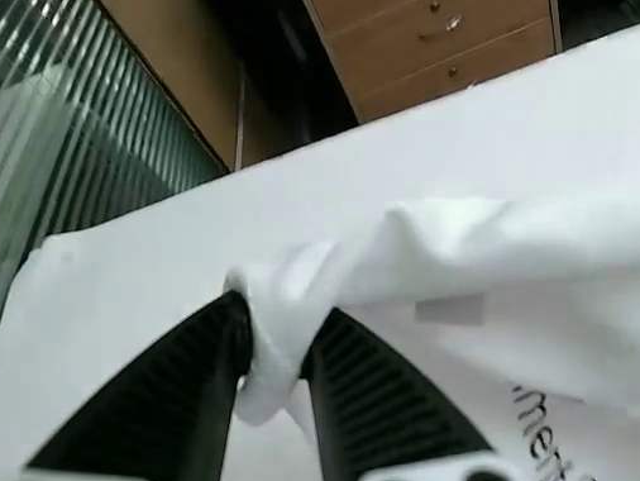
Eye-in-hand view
I need to know which is nearer the camera, the spot at pixel (42, 304) or the spot at pixel (96, 447).
[a] the spot at pixel (42, 304)
[b] the spot at pixel (96, 447)
[b] the spot at pixel (96, 447)
Pick the farther one: the spot at pixel (514, 184) or the spot at pixel (25, 46).
[a] the spot at pixel (25, 46)
[b] the spot at pixel (514, 184)
[a] the spot at pixel (25, 46)
